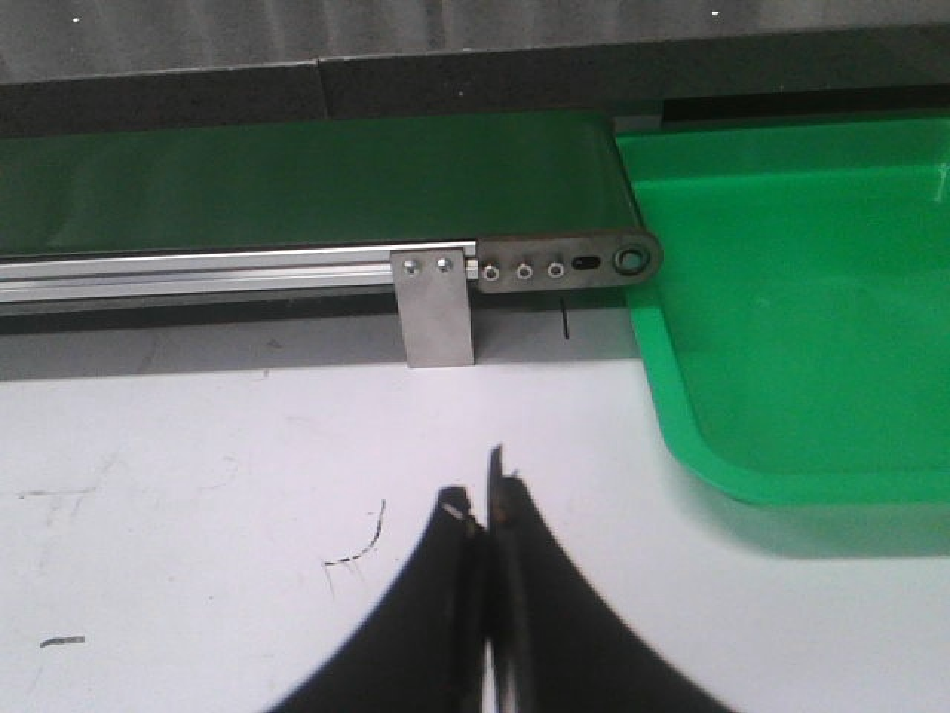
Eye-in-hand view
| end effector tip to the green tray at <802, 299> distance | 32.6cm. |
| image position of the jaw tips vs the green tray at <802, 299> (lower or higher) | Lower. |
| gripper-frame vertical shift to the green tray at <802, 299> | Down 4.6cm. |
